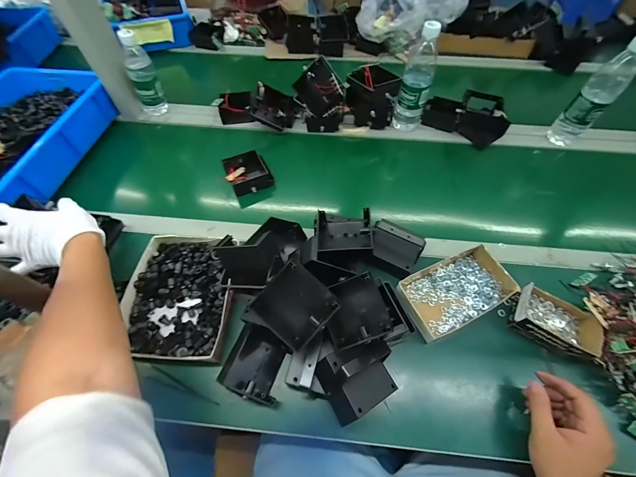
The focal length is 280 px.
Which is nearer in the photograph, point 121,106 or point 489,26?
point 121,106

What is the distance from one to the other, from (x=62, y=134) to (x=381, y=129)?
0.712 metres

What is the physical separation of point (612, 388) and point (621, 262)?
0.787ft

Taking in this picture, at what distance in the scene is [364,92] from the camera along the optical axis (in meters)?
0.624

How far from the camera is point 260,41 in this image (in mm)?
958

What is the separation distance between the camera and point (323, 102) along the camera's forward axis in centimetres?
67.2

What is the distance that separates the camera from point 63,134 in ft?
1.968

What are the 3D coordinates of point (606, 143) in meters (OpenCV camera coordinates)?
(0.700, -0.231, 0.689)

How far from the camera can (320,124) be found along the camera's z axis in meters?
0.700

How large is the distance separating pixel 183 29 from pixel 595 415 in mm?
1282

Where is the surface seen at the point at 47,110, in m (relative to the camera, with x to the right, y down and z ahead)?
(-0.649, -0.306, 0.682)

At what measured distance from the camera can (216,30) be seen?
0.921 meters

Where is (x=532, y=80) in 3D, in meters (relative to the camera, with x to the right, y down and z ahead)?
(0.702, -0.517, 0.932)

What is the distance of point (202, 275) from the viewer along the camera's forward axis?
1.592 ft

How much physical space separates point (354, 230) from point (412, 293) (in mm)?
151

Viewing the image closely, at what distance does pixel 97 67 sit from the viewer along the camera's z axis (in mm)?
632

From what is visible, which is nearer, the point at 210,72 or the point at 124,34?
the point at 124,34

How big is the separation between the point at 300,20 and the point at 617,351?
1113 mm

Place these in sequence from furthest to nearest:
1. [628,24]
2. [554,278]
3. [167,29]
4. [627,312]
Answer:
[628,24] → [167,29] → [554,278] → [627,312]

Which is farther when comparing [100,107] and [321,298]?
[100,107]

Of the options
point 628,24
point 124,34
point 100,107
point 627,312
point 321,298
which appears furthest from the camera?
point 628,24

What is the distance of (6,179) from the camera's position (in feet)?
1.662

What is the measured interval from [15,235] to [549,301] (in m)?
0.831
